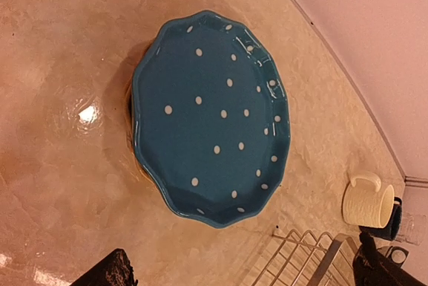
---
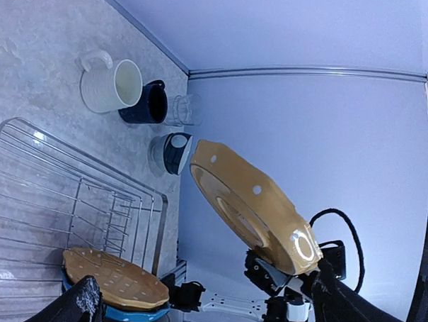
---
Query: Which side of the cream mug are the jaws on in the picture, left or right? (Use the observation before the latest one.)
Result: left
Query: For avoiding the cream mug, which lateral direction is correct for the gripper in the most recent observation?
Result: right
